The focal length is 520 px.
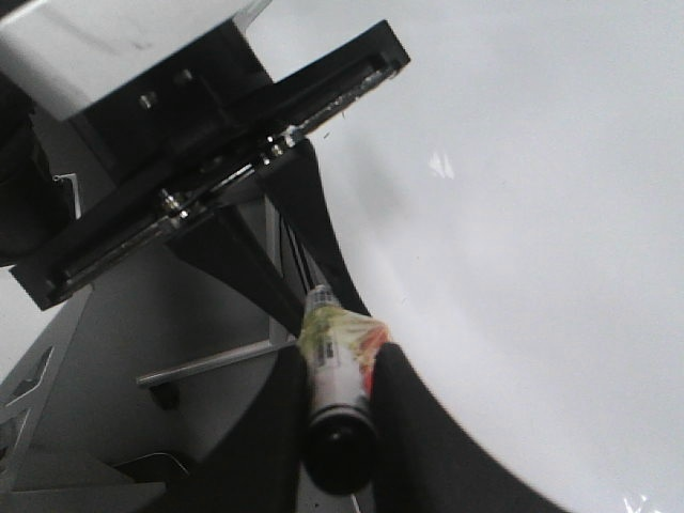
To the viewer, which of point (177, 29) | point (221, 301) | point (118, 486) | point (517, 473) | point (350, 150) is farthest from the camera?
point (221, 301)

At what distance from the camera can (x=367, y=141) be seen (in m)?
0.348

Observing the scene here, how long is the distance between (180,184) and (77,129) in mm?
36

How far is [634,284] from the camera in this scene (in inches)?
9.41

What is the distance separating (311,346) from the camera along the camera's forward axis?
4.42 inches

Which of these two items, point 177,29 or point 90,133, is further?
point 90,133

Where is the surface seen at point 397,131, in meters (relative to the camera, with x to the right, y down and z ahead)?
(0.033, -0.073, 0.335)

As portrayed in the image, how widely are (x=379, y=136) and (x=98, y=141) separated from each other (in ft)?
0.672

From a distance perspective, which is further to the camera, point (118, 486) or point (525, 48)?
point (118, 486)

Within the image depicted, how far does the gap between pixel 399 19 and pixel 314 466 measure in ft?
1.100

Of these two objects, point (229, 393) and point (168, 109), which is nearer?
point (168, 109)

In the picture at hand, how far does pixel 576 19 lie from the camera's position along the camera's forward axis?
0.288m

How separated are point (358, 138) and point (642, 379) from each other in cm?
21.7

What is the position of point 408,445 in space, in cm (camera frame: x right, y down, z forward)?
(0.9, 2.9, 7.6)

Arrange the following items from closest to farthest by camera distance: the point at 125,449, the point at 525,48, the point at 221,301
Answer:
the point at 525,48
the point at 125,449
the point at 221,301

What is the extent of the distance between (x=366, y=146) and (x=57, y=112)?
25.0cm

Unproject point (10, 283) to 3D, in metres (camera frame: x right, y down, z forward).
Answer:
(-0.270, 0.031, 0.423)

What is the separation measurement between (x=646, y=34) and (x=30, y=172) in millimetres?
387

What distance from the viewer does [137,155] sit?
0.168m

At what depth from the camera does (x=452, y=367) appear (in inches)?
10.87

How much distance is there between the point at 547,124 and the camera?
0.923 feet

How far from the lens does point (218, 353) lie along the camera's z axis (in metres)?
1.184

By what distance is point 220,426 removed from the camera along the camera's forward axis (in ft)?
3.607
